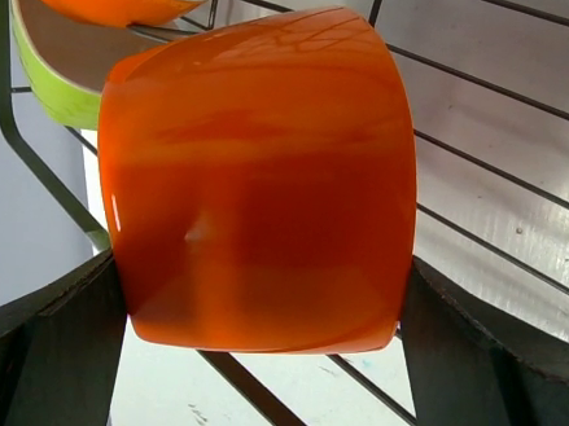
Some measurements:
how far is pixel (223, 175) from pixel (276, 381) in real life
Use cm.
28.4 cm
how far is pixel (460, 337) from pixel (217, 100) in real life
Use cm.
7.6 cm
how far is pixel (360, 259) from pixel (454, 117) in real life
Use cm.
12.9 cm
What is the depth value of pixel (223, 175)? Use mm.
121 mm
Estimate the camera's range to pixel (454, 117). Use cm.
22.9 cm
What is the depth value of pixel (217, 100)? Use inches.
4.8 in
